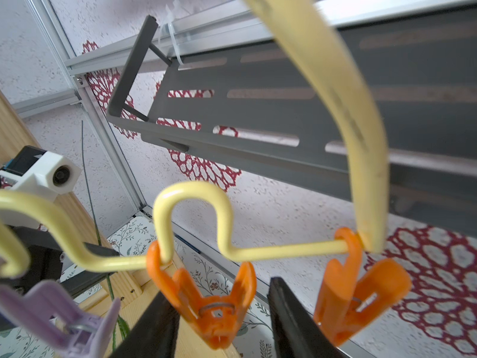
Would lining up on the lilac clothespin at (x=46, y=301) mean heading right? No.
